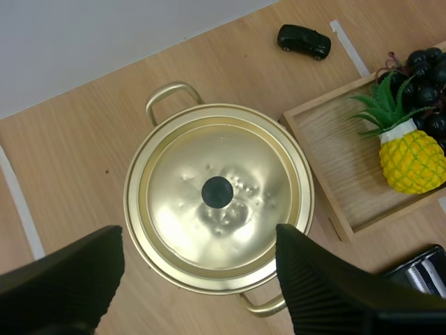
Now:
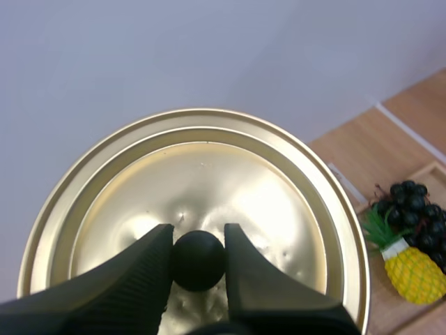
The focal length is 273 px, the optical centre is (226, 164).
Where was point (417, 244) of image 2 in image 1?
[424, 128]
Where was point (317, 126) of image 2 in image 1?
out of view
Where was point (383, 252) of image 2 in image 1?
[384, 133]
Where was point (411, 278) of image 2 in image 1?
[412, 164]
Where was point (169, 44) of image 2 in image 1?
out of view
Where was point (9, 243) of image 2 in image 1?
out of view
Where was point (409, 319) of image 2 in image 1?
[388, 208]
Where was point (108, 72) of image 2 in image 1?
out of view
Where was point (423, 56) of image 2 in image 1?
out of view
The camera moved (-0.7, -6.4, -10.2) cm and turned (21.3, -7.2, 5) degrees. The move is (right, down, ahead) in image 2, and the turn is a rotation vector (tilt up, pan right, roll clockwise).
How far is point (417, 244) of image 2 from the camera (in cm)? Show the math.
Match in image 1: (424, 128)
Lens distortion: small
Without the rotation = (424, 128) rotated by (-21.3, 7.2, -5) degrees = (484, 211)
Parallax in x = 484 - 417 = 67 px
Pixels from centre = 484 - 226 = 258 px
Depth = (focal length × move right - pixels from centre × move ahead) / parallax = (273 × (-0.7) - 258 × (-10.2)) / 67 = (-191.1 - (-2631.6)) / 67 = 2440.5 / 67 = 36.4 cm
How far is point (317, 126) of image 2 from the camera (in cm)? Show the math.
Match in image 1: out of view, so can't triangulate
Depth by eye ≈ 49.4 cm
